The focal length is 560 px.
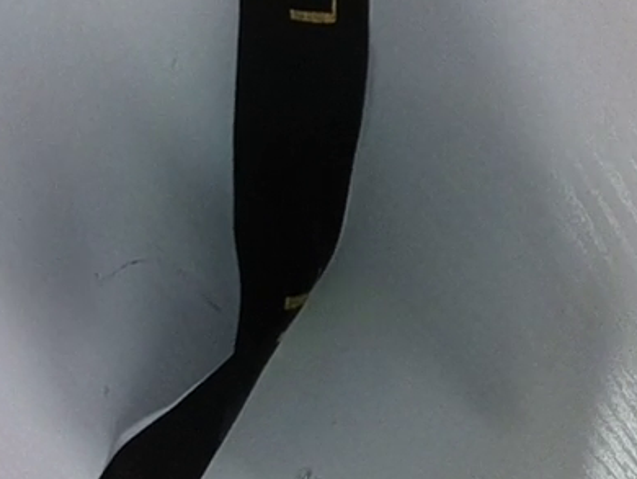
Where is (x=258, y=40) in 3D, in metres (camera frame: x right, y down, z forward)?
(-0.012, -0.039, 0.107)

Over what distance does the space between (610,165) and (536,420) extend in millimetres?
53

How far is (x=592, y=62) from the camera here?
0.093 metres

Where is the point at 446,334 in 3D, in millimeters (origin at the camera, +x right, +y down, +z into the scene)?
(25, 18, 106)

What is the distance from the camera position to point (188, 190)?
4.53 inches

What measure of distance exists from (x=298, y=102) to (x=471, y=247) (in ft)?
0.142

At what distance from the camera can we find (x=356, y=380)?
0.367ft

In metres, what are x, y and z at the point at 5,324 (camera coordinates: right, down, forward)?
(-0.083, 0.022, 0.133)

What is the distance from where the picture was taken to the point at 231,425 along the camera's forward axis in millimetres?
120

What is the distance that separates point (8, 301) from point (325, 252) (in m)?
0.086

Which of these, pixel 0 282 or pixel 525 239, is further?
pixel 0 282

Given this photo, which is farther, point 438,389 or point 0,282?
point 0,282

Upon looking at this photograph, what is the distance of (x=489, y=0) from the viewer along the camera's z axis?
0.096m

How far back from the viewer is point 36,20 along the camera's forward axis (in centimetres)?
11.9

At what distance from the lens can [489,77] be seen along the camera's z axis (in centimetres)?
9.8

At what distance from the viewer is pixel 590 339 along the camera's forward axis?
0.328 feet

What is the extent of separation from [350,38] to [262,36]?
0.018 metres

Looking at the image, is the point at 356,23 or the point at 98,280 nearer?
the point at 356,23

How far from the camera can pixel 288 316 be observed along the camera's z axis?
11.3cm

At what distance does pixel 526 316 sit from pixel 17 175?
12.1 centimetres
